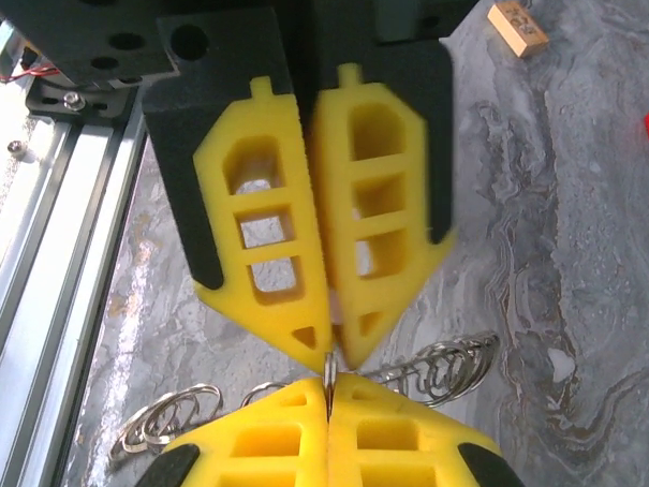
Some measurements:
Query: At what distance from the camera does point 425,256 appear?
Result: 8.9 centimetres.
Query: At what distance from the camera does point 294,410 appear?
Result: 7.5 centimetres.
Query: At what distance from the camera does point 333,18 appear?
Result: 7.1 centimetres.
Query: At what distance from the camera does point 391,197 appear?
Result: 8.7 centimetres.
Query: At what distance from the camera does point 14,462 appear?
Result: 21.5 centimetres.
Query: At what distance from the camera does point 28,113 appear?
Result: 30.2 centimetres.
